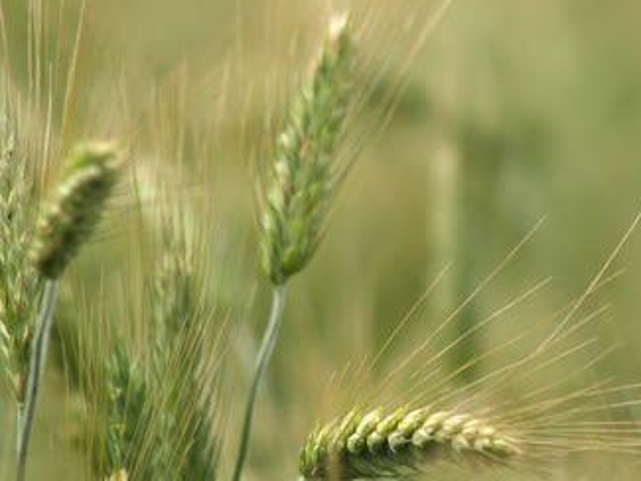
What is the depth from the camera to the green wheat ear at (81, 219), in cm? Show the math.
Opposite edges: (110, 141), (39, 275)
Physical size across the view ≈ 4.9 cm
Apparent size = √((110 - 39)² + (275 - 141)²) = 152 px
Focal length ≈ 4530 px
Distance = focal length × physical size / apparent size = 4530 × 4.9 / 152 = 146.0 cm
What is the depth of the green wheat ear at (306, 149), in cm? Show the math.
Opposite edges: (334, 17), (285, 281)
Physical size across the view ≈ 9.3 cm
Apparent size = √((334 - 285)² + (281 - 17)²) = 269 px
Distance = focal length × physical size / apparent size = 4530 × 9.3 / 269 = 156.6 cm
